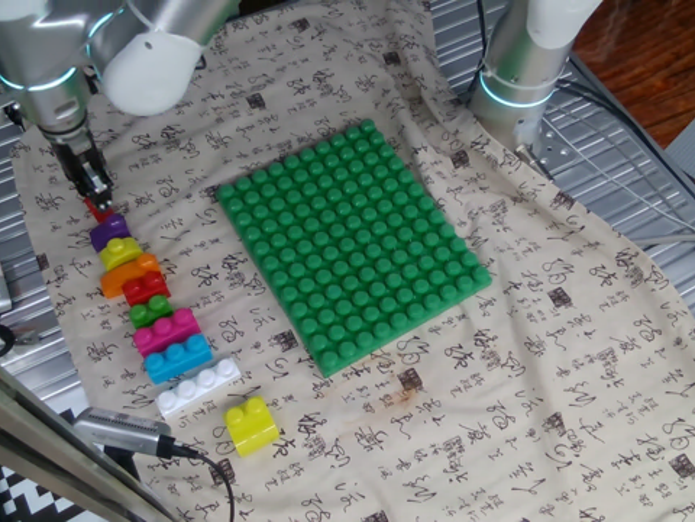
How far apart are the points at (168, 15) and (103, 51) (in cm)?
9.4
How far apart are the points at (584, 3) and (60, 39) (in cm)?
67.0
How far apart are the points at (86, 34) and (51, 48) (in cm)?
5.3
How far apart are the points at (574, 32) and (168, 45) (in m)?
0.575
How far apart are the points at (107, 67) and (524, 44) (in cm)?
57.9
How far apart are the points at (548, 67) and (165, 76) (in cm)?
57.1
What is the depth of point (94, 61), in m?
0.762
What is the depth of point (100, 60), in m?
0.747
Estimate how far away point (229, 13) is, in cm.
73.4
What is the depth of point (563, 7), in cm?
89.3
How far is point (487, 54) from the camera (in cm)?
105.5
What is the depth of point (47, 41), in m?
0.770
